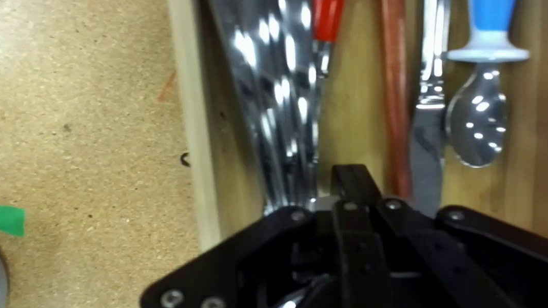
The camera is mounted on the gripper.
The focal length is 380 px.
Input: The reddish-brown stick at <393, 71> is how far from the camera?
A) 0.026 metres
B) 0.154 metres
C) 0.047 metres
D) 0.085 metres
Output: B) 0.154 metres
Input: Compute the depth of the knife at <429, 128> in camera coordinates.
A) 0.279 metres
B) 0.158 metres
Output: B) 0.158 metres
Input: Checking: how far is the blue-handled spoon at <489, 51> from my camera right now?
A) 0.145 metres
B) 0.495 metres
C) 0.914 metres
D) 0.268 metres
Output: A) 0.145 metres
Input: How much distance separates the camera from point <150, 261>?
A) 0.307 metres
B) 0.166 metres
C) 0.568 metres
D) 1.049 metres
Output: A) 0.307 metres
